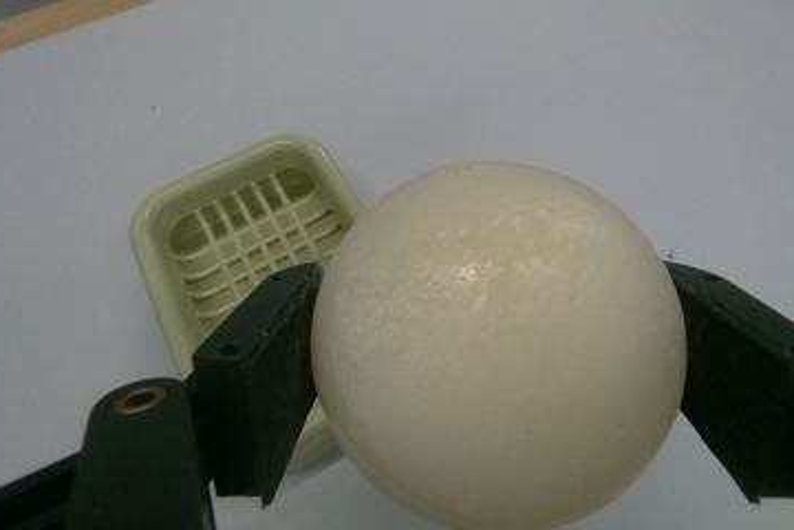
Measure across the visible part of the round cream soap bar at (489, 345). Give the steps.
Physical size: about 6.1 cm
Edge pixels: (314, 345), (684, 345)
Size in pixels = 684 - 314 = 370 px
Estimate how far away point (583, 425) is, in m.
0.071
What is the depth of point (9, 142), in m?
0.250
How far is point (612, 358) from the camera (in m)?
0.073
